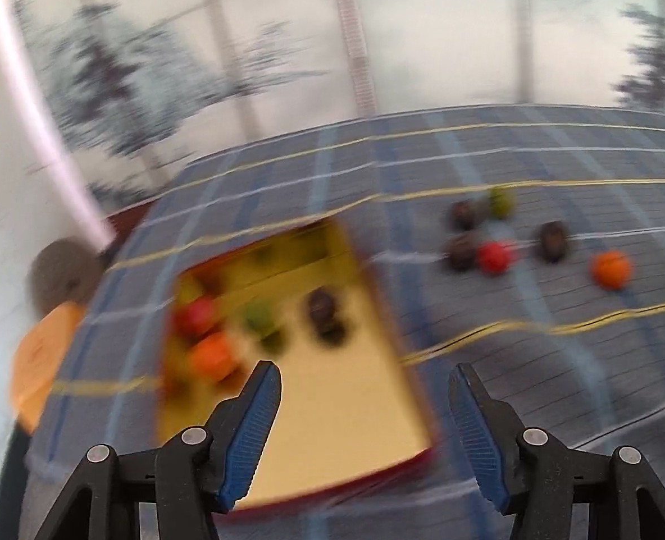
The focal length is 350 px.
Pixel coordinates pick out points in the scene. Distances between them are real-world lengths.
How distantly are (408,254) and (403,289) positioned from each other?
0.049 meters

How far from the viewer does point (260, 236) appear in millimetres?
425

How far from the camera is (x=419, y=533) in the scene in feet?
0.525

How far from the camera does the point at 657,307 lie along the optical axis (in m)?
0.210

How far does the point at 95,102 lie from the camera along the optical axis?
108.0 cm

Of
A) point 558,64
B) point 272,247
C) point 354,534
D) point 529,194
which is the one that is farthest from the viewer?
point 558,64

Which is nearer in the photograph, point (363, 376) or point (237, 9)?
point (363, 376)

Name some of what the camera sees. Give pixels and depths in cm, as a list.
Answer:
- tin (361, 415): 23.1 cm
- table (558, 375): 18.9 cm

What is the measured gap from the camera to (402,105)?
3.062 feet

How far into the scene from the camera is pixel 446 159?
0.464 m

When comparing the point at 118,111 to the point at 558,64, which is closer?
the point at 558,64

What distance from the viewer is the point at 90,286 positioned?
1.375 meters

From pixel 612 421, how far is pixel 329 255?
29.9cm

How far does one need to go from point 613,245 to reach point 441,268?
198 mm

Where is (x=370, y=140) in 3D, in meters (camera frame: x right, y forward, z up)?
(0.064, 0.565, 0.225)

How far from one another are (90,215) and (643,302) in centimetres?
203.8

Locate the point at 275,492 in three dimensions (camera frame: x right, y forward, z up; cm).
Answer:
(-4.3, 20.2, -15.3)

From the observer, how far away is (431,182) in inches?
16.81
